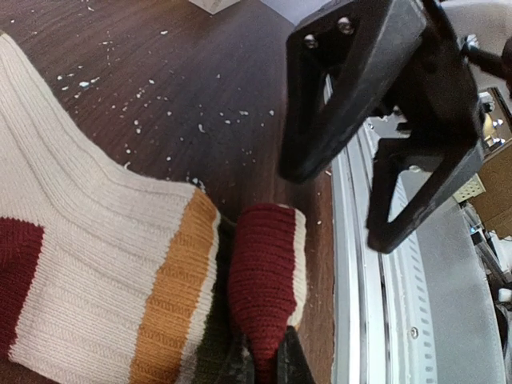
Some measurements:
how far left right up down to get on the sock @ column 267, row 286 0.0 inches to the right; 0.9 inches up
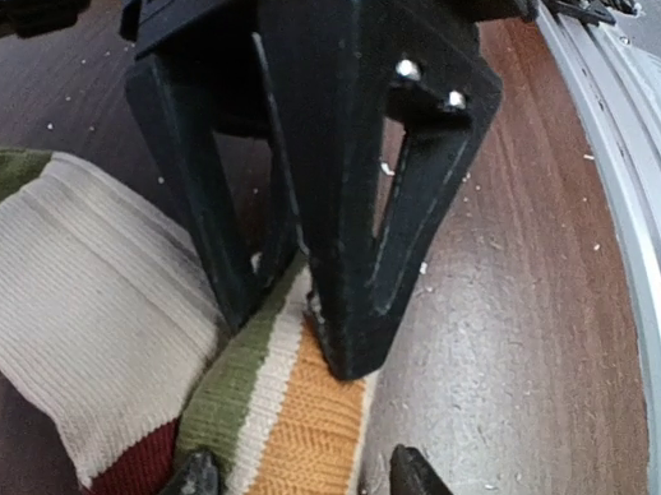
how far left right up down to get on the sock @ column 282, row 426 0.2 inches to the left; 0.8 inches up
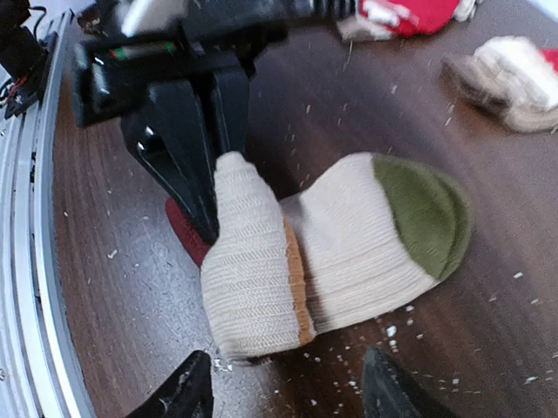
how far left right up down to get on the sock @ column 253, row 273 0.5 inches to the left; 0.7 inches up
